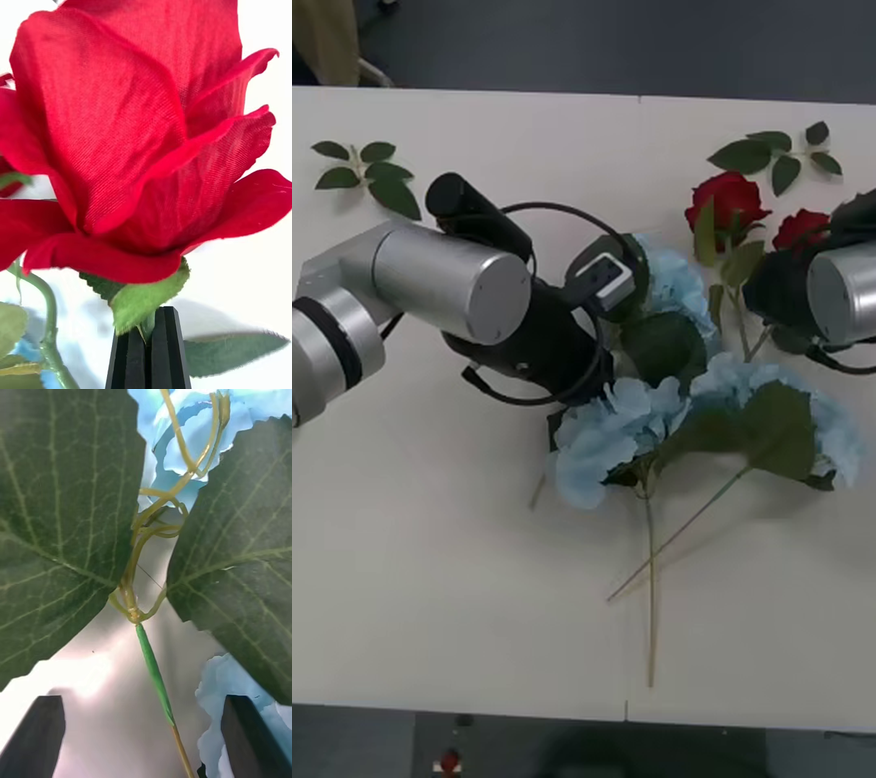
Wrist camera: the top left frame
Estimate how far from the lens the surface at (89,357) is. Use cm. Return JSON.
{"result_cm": 14.0}
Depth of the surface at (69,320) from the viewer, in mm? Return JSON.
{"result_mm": 141}
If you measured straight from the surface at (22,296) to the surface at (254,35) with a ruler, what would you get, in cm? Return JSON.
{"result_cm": 18.2}
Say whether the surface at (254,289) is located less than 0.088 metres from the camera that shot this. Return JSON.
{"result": false}
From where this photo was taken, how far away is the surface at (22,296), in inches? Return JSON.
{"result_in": 5.5}
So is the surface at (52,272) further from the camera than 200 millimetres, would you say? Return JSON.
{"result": false}
